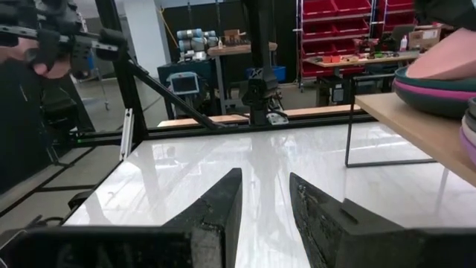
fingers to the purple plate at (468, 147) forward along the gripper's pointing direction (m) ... 0.083
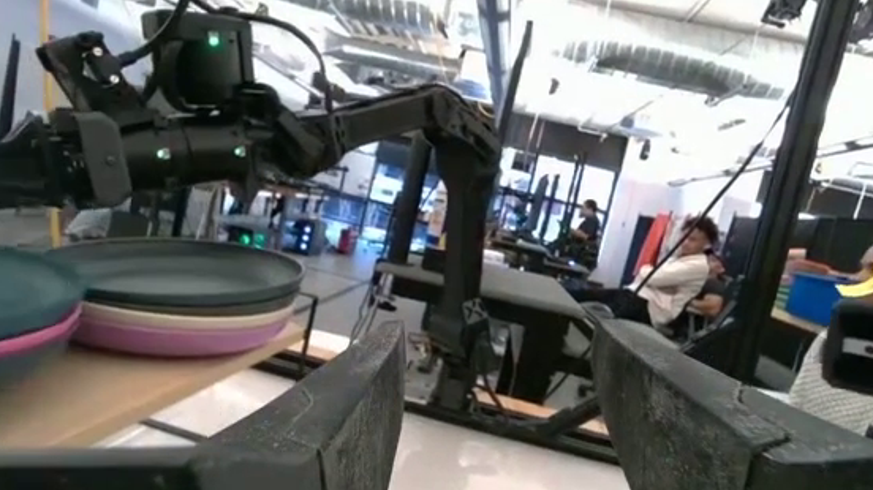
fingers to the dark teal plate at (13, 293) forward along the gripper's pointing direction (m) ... 0.171
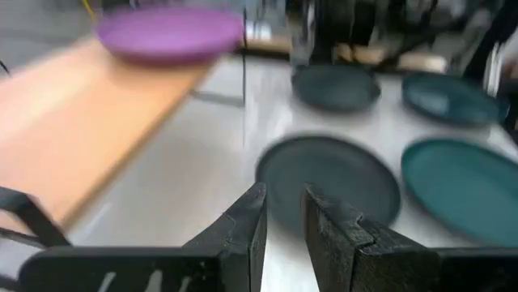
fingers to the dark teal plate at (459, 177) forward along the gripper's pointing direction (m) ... 0.256
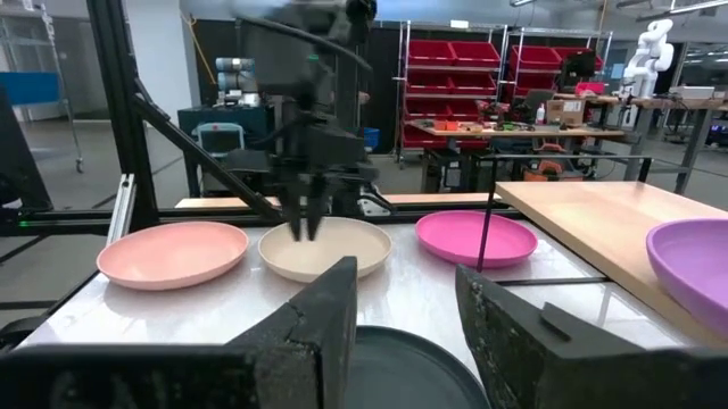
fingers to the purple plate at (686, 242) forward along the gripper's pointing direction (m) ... 0.134
